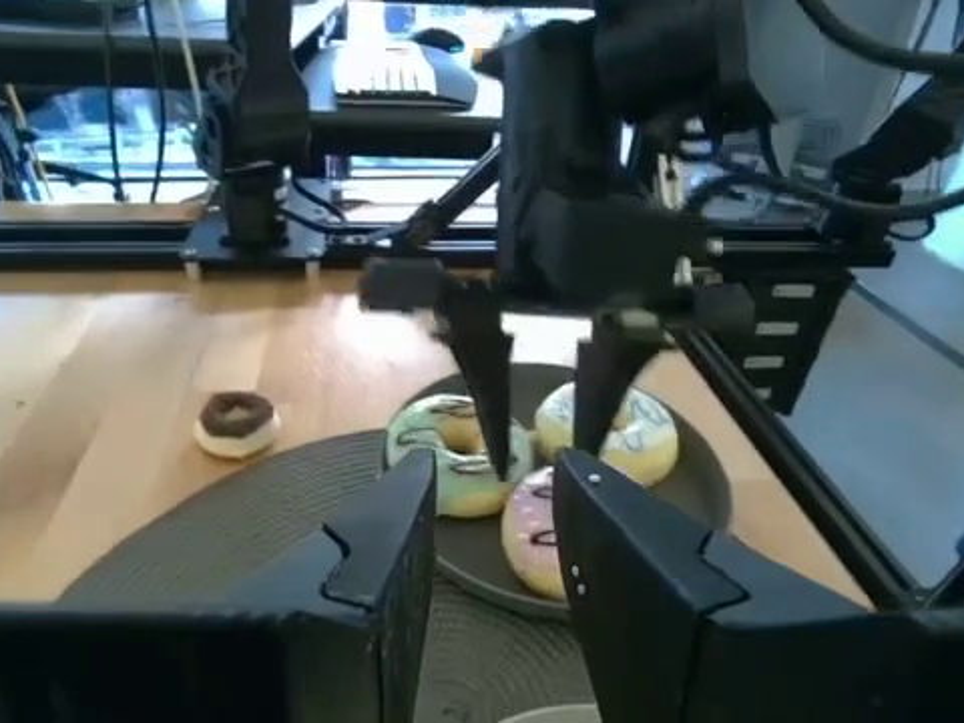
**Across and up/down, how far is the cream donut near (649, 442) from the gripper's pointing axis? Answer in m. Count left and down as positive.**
(-0.111, 0.114)

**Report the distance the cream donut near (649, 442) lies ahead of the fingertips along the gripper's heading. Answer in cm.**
24.3

